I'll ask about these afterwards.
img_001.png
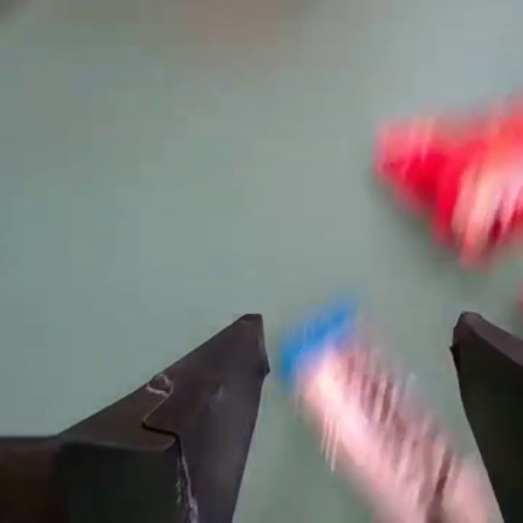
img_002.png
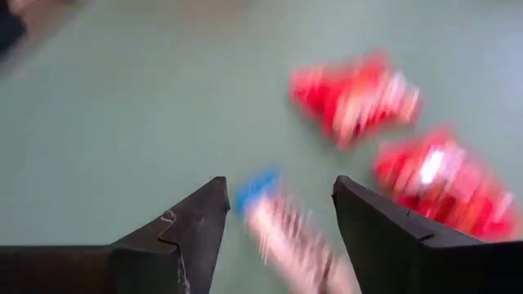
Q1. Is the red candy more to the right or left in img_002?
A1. right

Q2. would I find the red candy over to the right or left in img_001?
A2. right

